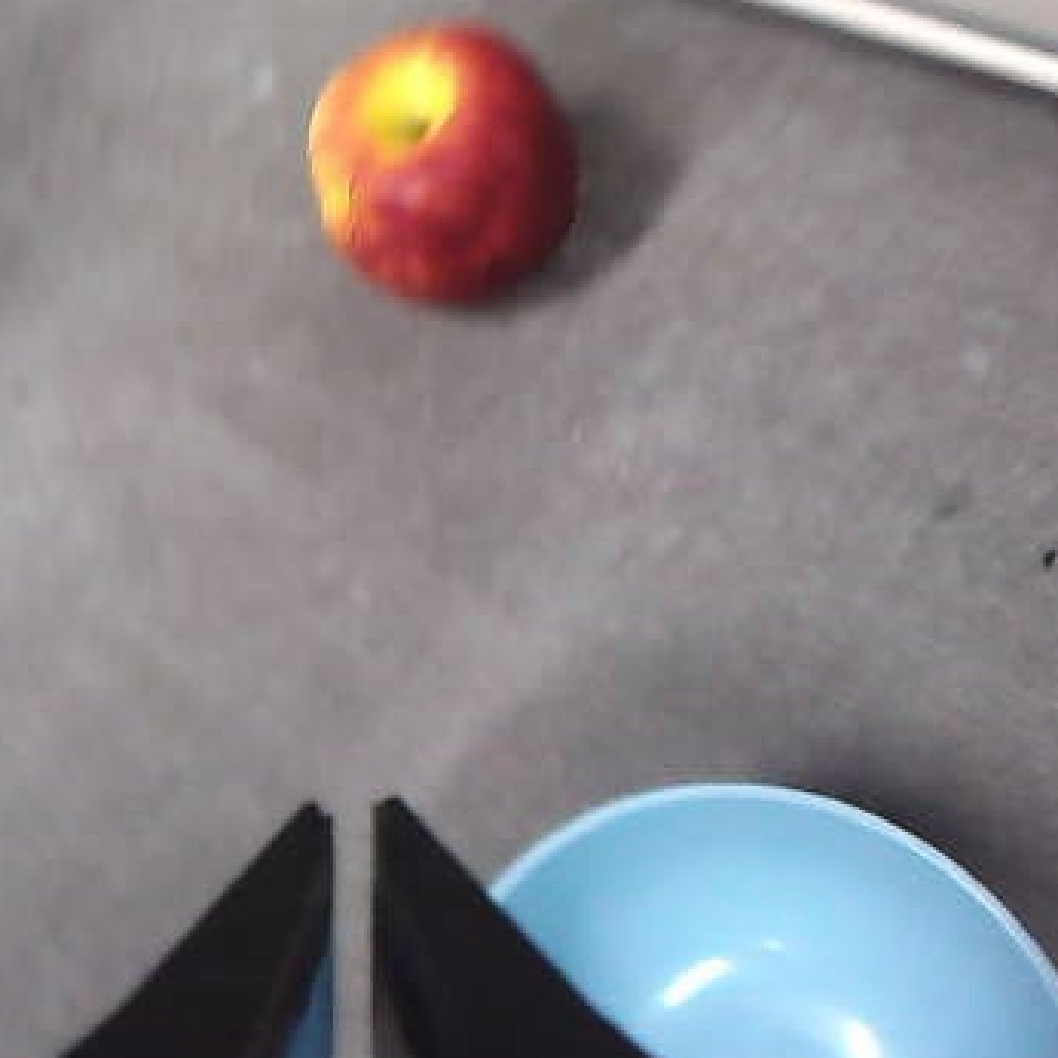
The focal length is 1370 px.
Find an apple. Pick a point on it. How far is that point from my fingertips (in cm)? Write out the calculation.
Where the fingertips would meet: at (356, 843), depth ≈ 12.3 cm
Apple: at (438, 142), depth ≈ 35.4 cm
Forward = object depth - fingertip depth = 35.4 - 12.3 = 23.1 cm
Right of the fingertips ≈ 2.3 cm
Down from the fingertips ≈ -12.5 cm
Total distance = sqrt(forward^2 + right^2 + down^2) = sqrt(23.1^2 + 2.3^2 + (-12.5)^2) = 26.4 cm
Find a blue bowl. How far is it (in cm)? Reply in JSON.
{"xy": [805, 961], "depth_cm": 29.7}
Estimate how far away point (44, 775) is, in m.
0.39
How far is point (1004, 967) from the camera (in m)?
0.25
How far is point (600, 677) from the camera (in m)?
0.34
